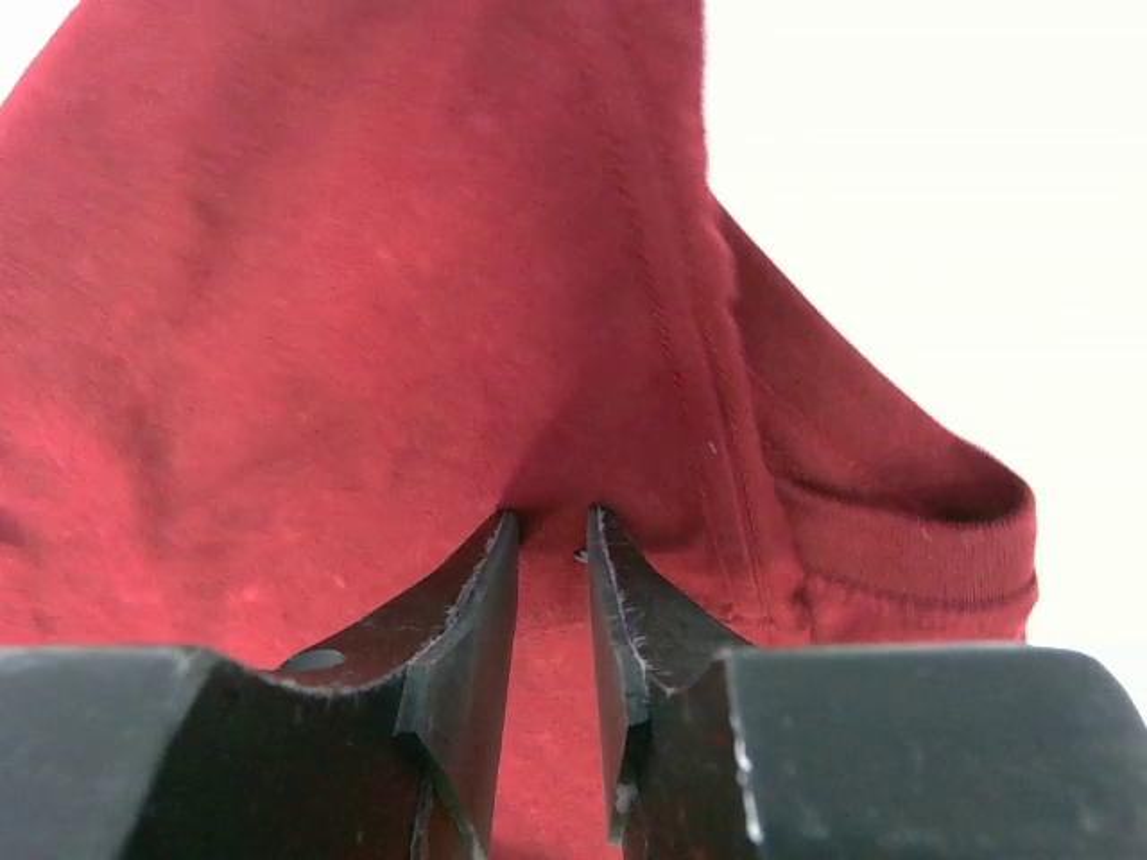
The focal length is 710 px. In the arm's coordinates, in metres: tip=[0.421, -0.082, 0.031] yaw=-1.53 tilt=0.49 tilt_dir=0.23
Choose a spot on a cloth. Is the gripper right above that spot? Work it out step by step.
Cloth: at (368, 273)
Where the gripper would land: (552, 526)
Gap right in the image ~ -0.035 m
Gap up in the image ~ 0.052 m
Image right, in the arm's axes = (cos(yaw), sin(yaw)) = (cos(-1.53), sin(-1.53)) = (0.041, -0.999)
Image up, in the arm's axes = (-sin(yaw), cos(yaw)) = (0.999, 0.041)
Move = gap right * image right + gap up * image up = -0.035 * (0.041, -0.999) + 0.052 * (0.999, 0.041) = (0.051, 0.037) m
Goal = tip + move = (0.421, -0.082) + (0.051, 0.037) = (0.472, -0.045) m
Length of the move = sqrt(0.051**2 + 0.037**2) = 0.063 m
Lined up (within 0.02 m)? 0.063 >= 0.02, so no
